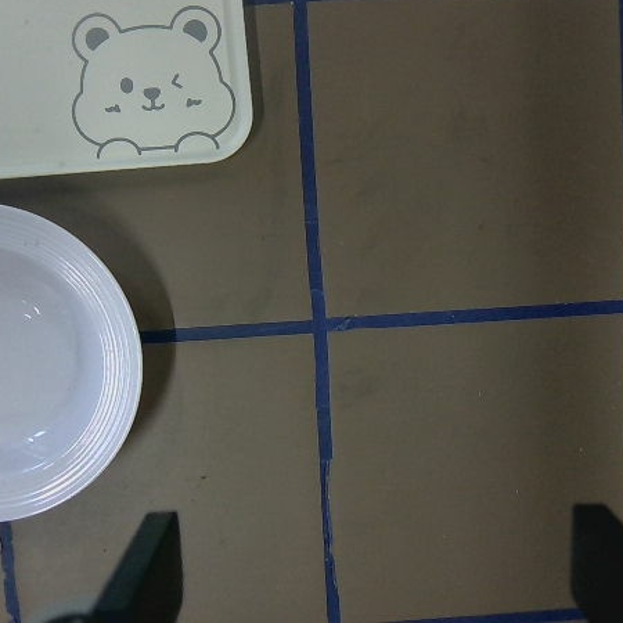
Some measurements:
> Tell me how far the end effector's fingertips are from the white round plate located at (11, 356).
39 cm
